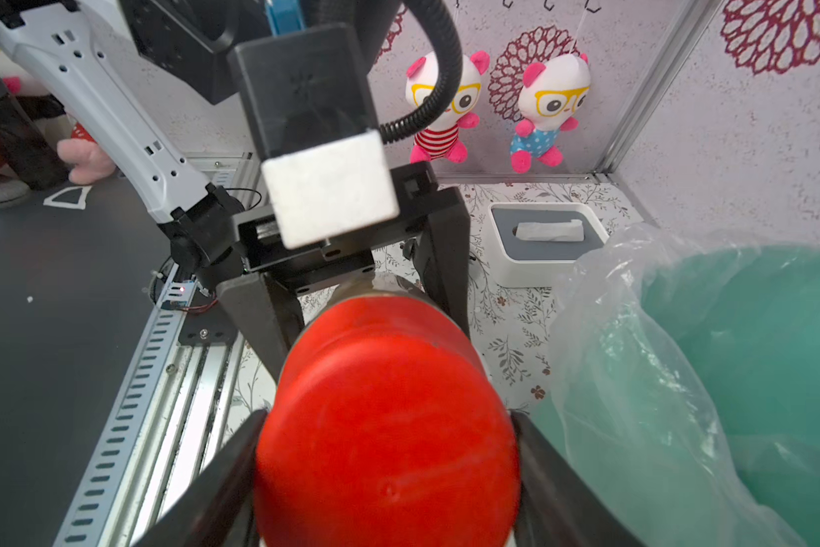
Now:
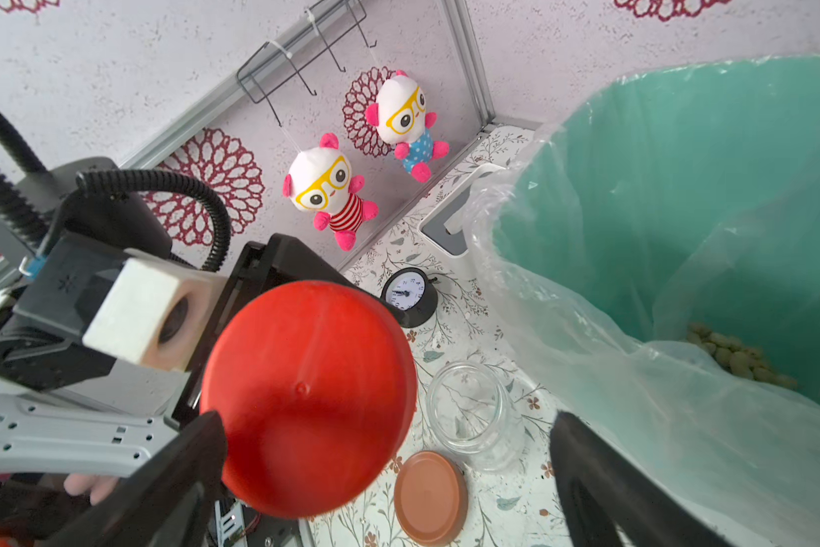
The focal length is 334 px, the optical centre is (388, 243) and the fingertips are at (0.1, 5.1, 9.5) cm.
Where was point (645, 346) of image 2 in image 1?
[759, 507]
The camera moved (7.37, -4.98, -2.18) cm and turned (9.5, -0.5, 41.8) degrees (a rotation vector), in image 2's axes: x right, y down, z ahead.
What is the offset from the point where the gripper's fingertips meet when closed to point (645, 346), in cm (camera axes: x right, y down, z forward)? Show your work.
Same point in image 1: (759, 507)
Lens distortion: small
Without the rotation = (759, 507) rotated by (-9.5, 0.5, -41.8) degrees = (903, 239)
Disparity in x = 903 - 645 = 258 px
Pixels from centre = 903 - 388 = 515 px
Depth = (focal length · move right - pixels from centre · move ahead) / disparity = (334 · 7.37 - 515 · (-2.18)) / 258 = (2461.58 - (-1122.7)) / 258 = 3584.28 / 258 = 13.9 cm
Right of the camera ≈ 10.7 cm
Down from the camera ≈ 4.0 cm
From the fingertips = (right, down, depth) - fingertips = (10.7, 4.0, 13.9) - (0.1, 5.1, 9.5) = (10.6, -1.1, 4.4) cm
If I closed now, would that point be between the fingertips? no
